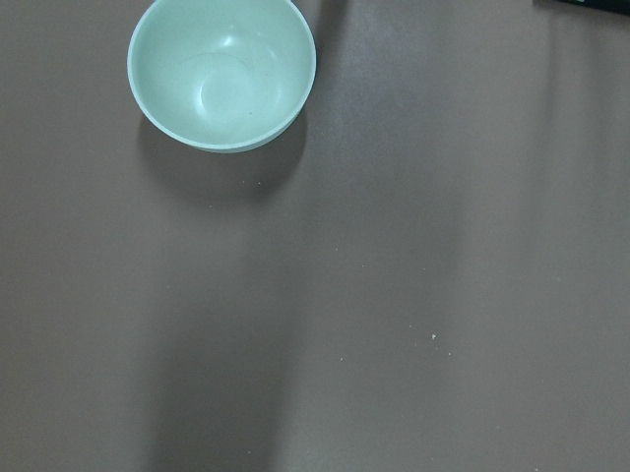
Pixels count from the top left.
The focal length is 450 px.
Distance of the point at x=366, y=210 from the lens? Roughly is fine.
37cm
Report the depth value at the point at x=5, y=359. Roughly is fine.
34cm
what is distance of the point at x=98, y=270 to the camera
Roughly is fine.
35cm
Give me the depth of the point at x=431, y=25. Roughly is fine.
39cm
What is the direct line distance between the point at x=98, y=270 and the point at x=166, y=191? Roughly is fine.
8cm
